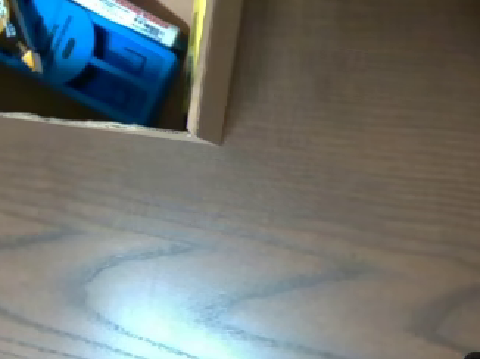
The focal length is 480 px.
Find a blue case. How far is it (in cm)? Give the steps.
Position in the image: (111, 68)
Edges: (47, 84), (84, 9)
Apparent size = sqrt((84 - 47)^2 + (84 - 9)^2) = 84 px
Real size ≈ 5.0 cm
Distance from the camera = focal length * real size / apparent size = 480 * 5.0 / 84 = 28.6 cm
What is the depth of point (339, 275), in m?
0.312
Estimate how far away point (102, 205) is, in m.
0.324
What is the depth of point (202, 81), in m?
0.212
